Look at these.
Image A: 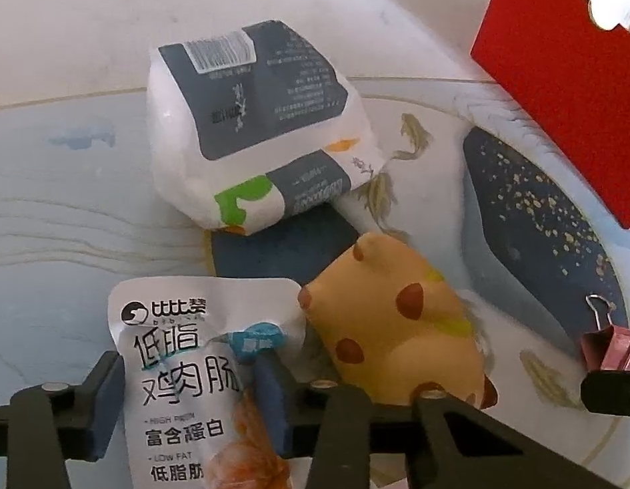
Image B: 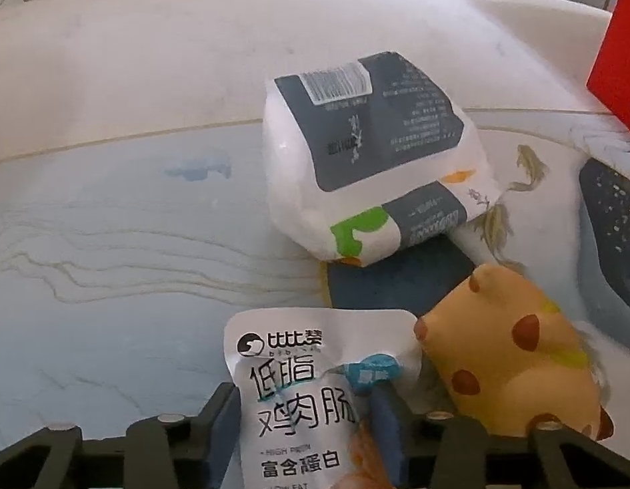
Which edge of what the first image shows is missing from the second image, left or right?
Right
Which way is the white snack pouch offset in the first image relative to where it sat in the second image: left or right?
Left
